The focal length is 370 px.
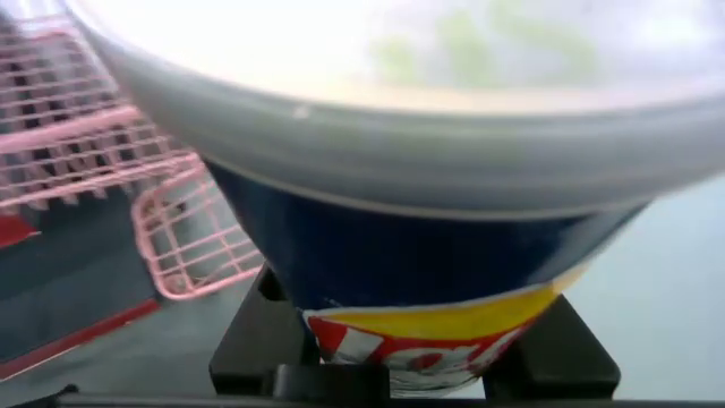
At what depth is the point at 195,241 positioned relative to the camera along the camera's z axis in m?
0.925

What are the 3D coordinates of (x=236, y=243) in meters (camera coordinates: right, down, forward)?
(-0.319, 0.096, 0.950)

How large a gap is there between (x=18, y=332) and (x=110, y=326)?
15.8 centimetres

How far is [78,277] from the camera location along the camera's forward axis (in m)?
0.812

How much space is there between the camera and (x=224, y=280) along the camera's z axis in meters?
0.866

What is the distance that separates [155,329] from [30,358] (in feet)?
0.752

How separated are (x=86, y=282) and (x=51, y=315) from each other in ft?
0.283

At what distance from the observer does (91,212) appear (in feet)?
2.821

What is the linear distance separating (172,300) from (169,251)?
119 mm

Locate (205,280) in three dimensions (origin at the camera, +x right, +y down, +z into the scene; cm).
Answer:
(-37.3, 18.0, 89.1)

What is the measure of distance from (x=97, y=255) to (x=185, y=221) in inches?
7.65

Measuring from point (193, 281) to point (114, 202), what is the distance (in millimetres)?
263

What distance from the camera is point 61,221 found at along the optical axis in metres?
0.845

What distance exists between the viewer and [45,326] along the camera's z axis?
30.47 inches

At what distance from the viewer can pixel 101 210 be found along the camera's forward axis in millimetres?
864

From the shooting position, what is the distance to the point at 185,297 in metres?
0.824

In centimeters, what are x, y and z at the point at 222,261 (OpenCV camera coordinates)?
(-34.6, 13.9, 92.7)

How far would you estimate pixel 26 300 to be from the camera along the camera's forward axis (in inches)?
30.83
